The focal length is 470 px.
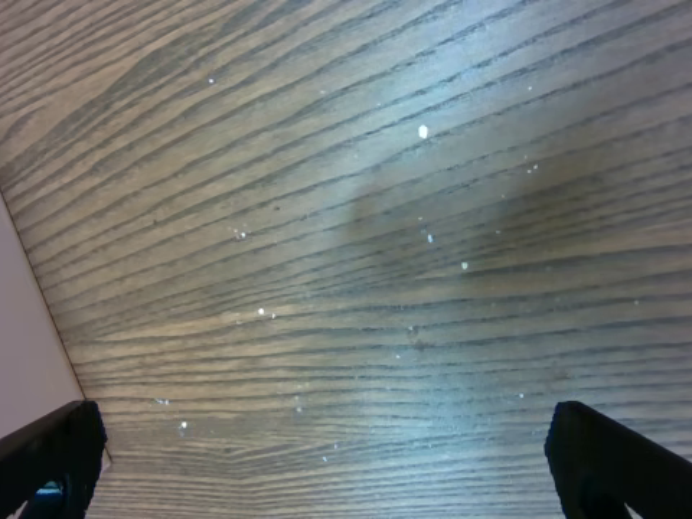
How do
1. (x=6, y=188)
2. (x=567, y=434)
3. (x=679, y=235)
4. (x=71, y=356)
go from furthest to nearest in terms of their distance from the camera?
1. (x=71, y=356)
2. (x=6, y=188)
3. (x=679, y=235)
4. (x=567, y=434)

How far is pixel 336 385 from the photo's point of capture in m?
0.213

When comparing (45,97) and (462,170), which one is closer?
(462,170)

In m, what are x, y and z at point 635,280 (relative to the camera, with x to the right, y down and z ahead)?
(0.100, 0.007, 0.168)

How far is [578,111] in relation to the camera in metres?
0.158

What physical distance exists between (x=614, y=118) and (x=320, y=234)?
11.1 cm

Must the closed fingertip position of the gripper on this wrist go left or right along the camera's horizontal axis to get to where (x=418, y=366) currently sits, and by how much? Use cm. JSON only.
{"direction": "right", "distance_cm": 3.6}

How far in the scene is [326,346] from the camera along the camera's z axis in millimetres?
209

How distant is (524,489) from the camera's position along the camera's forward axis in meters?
0.202

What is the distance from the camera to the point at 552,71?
15.7 cm

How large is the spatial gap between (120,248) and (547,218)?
7.55 inches

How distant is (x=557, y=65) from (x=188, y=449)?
247 mm

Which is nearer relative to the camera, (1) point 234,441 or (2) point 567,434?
(2) point 567,434

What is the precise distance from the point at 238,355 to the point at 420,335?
88 mm

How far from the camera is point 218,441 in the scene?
0.798ft

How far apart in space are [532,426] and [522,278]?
0.206ft

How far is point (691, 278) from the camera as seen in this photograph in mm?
163

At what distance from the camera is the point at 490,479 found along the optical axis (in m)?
0.205

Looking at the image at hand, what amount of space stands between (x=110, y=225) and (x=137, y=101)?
6.3cm

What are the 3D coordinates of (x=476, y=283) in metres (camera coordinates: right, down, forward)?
(0.050, 0.009, 0.183)

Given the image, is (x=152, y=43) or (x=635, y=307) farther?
(x=152, y=43)

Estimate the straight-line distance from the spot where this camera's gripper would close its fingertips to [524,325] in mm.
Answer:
115

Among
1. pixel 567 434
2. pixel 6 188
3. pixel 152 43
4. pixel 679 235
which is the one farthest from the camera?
pixel 6 188

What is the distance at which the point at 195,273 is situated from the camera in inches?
8.56

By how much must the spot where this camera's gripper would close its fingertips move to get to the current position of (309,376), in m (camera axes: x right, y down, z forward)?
(-0.011, 0.020, 0.121)

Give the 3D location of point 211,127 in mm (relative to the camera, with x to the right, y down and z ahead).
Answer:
(-57, -56, 195)

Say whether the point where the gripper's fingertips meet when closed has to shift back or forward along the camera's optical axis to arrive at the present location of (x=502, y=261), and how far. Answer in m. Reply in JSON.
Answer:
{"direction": "forward", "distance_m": 0.083}
